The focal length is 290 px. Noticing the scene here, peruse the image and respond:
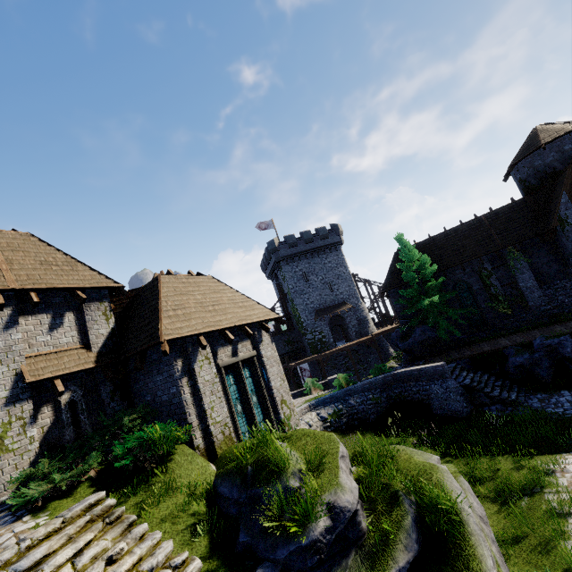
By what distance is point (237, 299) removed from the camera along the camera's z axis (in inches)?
566

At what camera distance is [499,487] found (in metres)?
9.21

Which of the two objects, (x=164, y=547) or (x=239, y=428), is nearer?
(x=164, y=547)

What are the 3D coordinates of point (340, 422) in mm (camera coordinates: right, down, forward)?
(3195, 7923, 16625)

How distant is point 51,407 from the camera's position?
30.2ft

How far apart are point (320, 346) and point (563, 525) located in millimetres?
32413

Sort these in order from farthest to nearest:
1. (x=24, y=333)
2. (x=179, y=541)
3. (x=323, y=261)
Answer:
(x=323, y=261), (x=24, y=333), (x=179, y=541)

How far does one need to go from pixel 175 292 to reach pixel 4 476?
7.18 meters

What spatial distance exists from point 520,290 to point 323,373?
21.9 m

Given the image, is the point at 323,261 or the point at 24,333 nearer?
the point at 24,333

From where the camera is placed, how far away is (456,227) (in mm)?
24625

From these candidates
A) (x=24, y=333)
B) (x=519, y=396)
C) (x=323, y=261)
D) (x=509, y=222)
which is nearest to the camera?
(x=24, y=333)

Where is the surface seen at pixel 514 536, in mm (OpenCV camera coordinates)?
(5876, 6451, 7359)

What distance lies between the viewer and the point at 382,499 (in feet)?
21.2

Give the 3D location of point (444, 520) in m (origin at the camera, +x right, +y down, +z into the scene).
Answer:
(3.30, 4.88, 5.95)

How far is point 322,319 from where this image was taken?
40062 mm

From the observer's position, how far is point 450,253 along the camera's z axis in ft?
77.9

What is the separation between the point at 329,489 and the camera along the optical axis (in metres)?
6.04

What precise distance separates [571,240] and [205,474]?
23.4 meters

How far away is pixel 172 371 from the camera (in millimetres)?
9930

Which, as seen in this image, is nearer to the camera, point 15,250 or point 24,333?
point 24,333

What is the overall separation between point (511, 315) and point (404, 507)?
69.1ft

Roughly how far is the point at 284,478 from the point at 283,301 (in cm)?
3712
